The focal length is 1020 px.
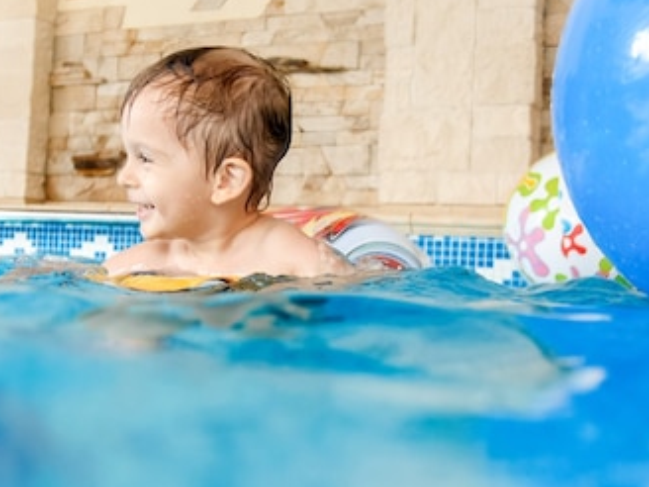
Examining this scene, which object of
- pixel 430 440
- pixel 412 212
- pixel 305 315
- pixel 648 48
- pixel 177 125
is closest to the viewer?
pixel 430 440

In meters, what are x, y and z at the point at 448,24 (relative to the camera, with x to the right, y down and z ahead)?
(0.66, -1.17, 5.45)

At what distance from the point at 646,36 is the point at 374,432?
0.86 meters

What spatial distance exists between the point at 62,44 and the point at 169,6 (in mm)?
854

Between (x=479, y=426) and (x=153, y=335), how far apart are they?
1.09 ft

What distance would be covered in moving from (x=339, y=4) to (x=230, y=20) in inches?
29.4

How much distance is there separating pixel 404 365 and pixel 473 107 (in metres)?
4.64

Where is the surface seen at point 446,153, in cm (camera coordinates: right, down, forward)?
(65, -48, 542)

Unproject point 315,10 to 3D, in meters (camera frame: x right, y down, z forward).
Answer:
(-0.05, -1.40, 6.12)

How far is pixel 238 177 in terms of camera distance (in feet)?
7.78

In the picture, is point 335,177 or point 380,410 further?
point 335,177

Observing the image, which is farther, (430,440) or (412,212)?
(412,212)

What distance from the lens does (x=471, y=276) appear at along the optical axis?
2501 millimetres

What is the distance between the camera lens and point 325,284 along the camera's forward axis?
2.16m

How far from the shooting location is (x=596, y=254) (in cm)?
286

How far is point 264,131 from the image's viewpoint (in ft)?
7.84

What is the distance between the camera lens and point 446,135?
17.8ft

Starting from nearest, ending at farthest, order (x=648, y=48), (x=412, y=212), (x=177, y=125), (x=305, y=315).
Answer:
(x=305, y=315) → (x=648, y=48) → (x=177, y=125) → (x=412, y=212)

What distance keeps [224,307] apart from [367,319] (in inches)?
6.6

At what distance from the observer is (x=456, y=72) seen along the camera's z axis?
17.8 ft

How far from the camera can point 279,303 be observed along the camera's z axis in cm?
110

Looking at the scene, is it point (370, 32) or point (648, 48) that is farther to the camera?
point (370, 32)

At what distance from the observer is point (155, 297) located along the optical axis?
4.21 ft
